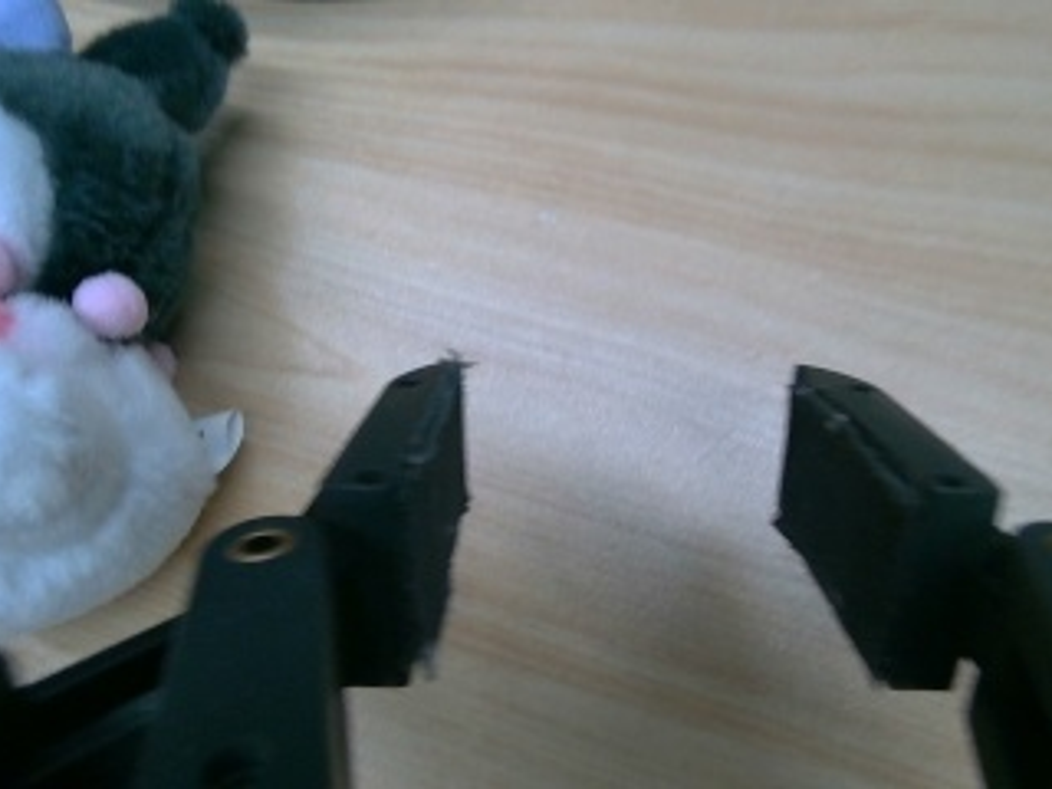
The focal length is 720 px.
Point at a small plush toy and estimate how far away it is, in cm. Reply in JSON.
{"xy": [44, 478], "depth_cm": 8.1}
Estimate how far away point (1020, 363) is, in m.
0.138
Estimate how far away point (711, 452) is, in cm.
13.0
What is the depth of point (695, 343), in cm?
14.0
